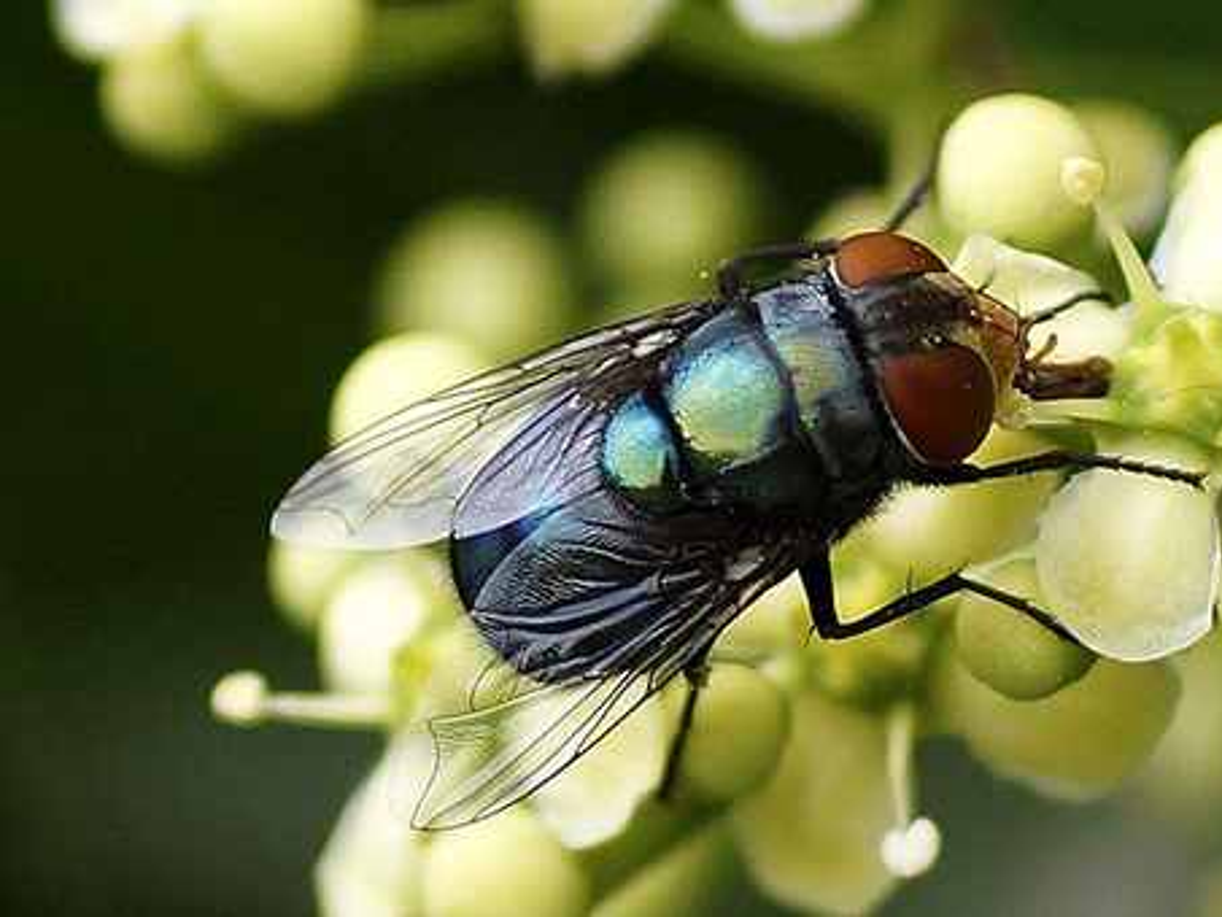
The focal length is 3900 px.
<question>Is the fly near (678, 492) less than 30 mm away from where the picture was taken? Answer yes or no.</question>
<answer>no</answer>
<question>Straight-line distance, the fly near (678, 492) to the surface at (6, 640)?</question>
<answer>about 1.8 cm</answer>
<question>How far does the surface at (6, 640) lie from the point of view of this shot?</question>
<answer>about 6.5 cm</answer>
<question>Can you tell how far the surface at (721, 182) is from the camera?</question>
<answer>about 6.8 cm</answer>
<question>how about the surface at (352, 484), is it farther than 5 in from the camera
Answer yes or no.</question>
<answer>no</answer>
